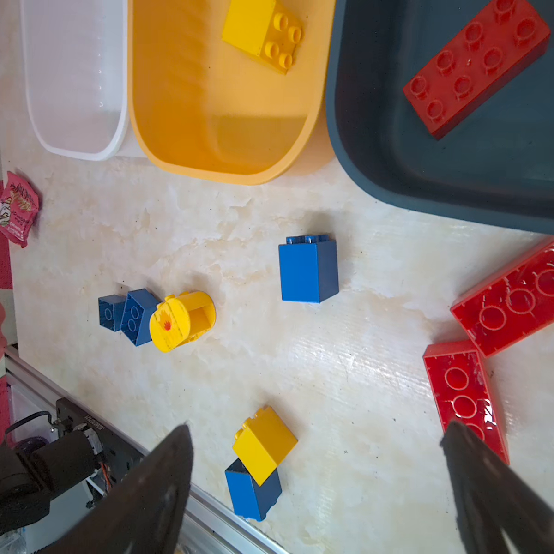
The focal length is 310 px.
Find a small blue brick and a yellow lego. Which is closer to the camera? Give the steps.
Small blue brick: at (254, 499), depth ≈ 26.3 cm
Yellow lego: at (263, 29), depth ≈ 20.1 cm
Compare the depths: 20.1 < 26.3
Closer to the camera: yellow lego
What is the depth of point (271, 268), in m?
0.266
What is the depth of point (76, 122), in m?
0.325
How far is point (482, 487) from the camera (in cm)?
7.5
